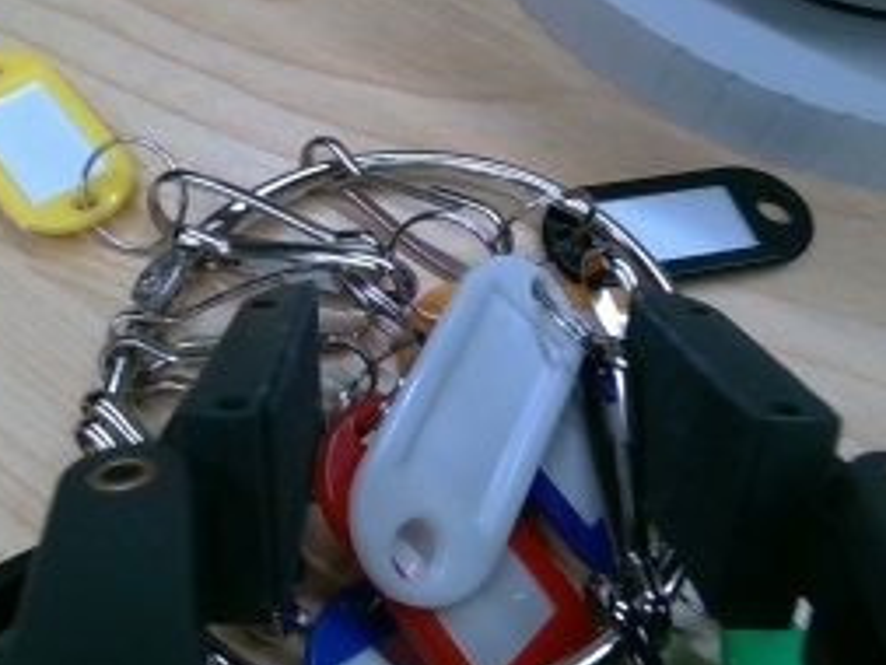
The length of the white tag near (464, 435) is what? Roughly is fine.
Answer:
0.04 metres
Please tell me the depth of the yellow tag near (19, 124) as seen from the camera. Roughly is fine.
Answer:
0.13 metres
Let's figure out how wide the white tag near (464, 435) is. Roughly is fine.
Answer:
0.02 metres
